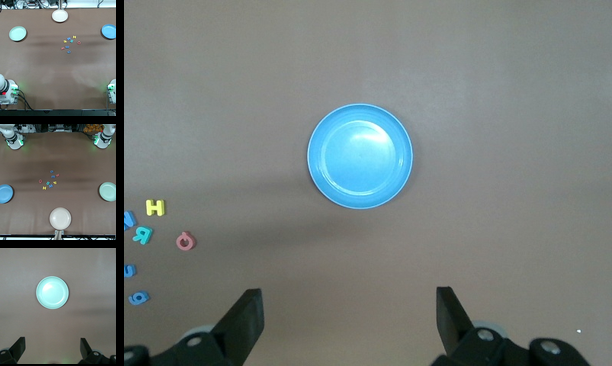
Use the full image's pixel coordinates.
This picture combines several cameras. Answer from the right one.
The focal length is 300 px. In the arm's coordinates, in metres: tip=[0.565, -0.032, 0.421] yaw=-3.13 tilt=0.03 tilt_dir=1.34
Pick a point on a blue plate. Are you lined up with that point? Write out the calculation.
Blue plate: pixel (360, 156)
Going straight down, the gripper lands at: (363, 183)
Error right in the picture ~ -0.004 m
Error up in the picture ~ 0.053 m
Picture right, in the arm's axes = (cos(yaw), sin(yaw)) = (cos(-3.13), sin(-3.13)) = (-1.000, -0.012)
Picture up, in the arm's axes = (-sin(yaw), cos(yaw)) = (0.012, -1.000)
Move = error right * picture right + error up * picture up = -0.004 * (-1.000, -0.012) + 0.053 * (0.012, -1.000) = (0.005, -0.053) m
Target = tip + move = (0.565, -0.032) + (0.005, -0.053) = (0.570, -0.085) m
Length of the move = sqrt(0.005**2 + (-0.053)**2) = 0.053 m
Lined up (within 0.02 m)? 0.053 >= 0.02, so no
